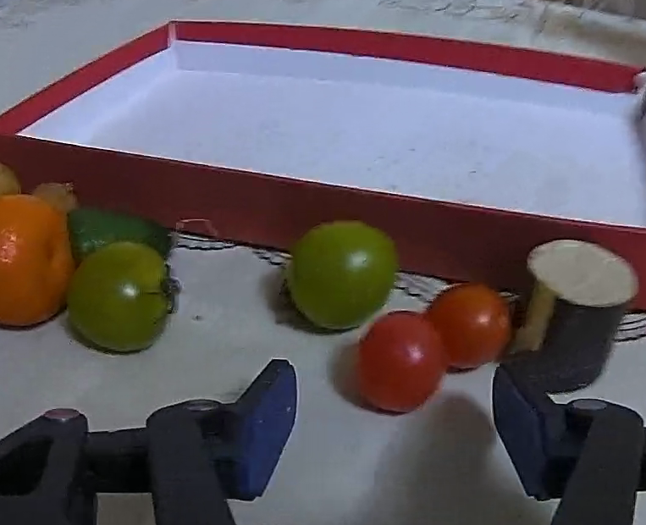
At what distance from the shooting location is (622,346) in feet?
0.644

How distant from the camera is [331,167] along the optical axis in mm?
300

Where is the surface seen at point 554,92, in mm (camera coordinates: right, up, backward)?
(139, 102, -354)

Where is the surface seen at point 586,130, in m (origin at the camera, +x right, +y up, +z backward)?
(0.149, 0.075, -0.333)

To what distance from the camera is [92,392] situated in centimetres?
18.4

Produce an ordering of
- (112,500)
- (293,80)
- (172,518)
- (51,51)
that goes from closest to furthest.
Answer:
(172,518)
(112,500)
(293,80)
(51,51)

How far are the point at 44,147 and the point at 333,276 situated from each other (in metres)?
0.146

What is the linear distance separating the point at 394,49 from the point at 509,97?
0.077 m

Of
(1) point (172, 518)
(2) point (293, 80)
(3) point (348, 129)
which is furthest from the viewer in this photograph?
(2) point (293, 80)

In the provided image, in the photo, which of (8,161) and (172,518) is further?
(8,161)

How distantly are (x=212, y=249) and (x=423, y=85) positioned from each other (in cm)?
19.6

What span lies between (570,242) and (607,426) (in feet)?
0.374

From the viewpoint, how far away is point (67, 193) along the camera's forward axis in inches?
9.79

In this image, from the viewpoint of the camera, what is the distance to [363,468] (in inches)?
6.40

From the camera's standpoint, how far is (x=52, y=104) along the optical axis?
1.029ft

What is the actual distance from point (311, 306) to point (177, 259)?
68 millimetres

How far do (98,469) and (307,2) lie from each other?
585 millimetres

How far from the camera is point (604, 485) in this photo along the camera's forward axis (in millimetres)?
70

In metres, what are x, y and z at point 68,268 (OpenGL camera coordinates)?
(-0.088, -0.003, -0.205)

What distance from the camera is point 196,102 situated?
368mm

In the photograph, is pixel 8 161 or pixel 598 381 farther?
pixel 8 161

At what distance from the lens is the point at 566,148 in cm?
31.6

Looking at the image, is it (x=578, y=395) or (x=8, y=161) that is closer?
(x=578, y=395)
